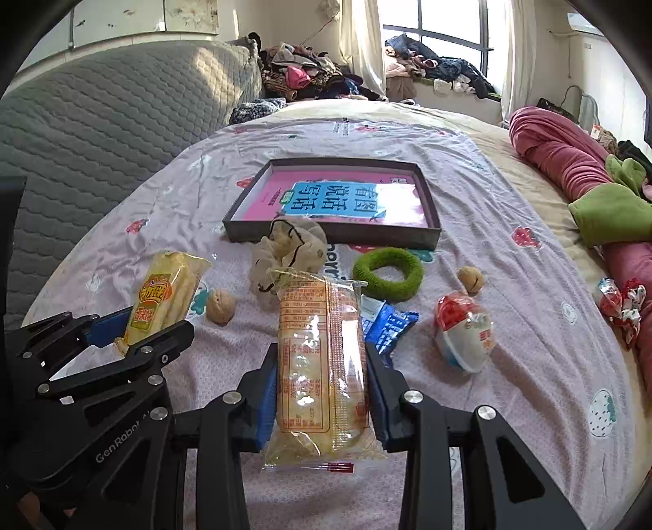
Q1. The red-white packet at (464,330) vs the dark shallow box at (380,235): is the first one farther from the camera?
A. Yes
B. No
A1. B.

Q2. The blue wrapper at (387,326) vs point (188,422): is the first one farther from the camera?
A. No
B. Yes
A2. B.

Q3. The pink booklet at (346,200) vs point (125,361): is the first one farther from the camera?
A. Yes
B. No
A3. A.

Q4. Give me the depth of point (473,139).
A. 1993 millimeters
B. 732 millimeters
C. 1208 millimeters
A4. B.

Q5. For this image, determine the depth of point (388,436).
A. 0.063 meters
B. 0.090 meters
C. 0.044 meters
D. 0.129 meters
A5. A.

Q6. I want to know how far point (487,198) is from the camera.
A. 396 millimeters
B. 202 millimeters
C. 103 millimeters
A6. A.

